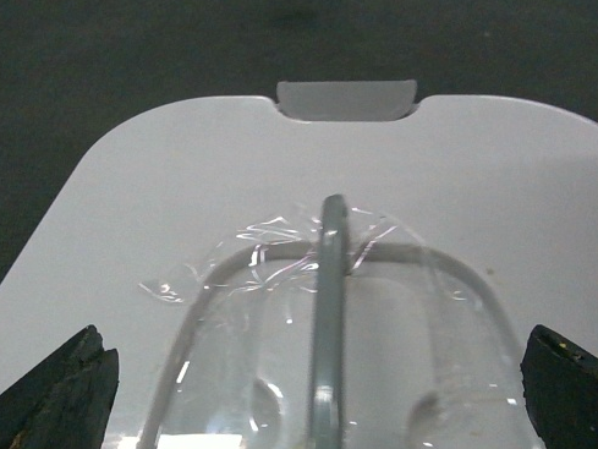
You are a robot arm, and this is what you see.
| which farther the spot at (404, 410) vs the spot at (224, 132) | The spot at (224, 132). |
| farther from viewpoint the spot at (553, 160) vs the spot at (437, 414) | The spot at (553, 160). |
| the spot at (221, 374) camera depth | 14 cm. |
| Euclidean distance the spot at (437, 414) to the spot at (544, 408) | 4 cm. |
